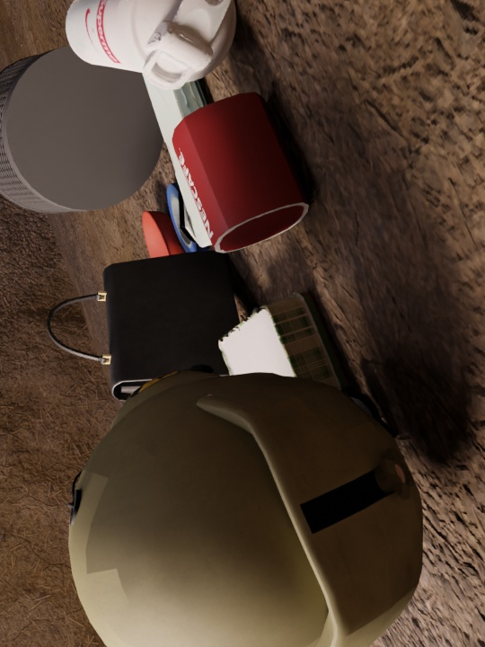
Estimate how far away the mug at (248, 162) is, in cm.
67.3
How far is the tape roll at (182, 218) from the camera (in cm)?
99.5
